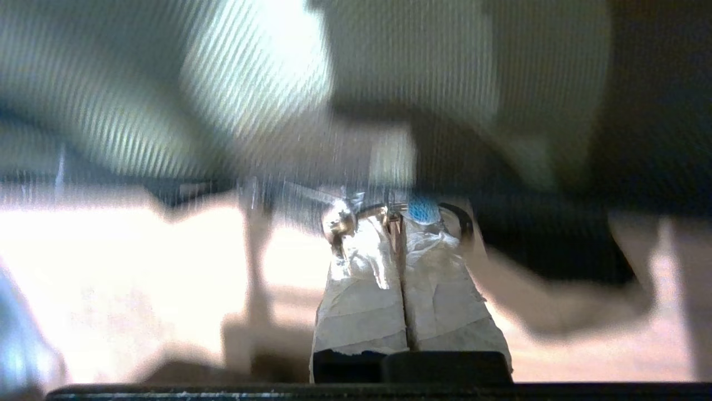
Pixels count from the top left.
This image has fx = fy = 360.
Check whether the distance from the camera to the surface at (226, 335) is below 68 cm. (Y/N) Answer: Y.
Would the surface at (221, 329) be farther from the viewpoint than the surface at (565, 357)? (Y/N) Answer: Y.
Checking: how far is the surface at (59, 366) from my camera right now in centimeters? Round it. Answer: 43 cm.
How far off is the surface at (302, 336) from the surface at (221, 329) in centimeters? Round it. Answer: 9 cm.
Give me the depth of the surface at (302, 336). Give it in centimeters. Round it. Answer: 33 cm.
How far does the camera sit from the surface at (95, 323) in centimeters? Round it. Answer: 40 cm.
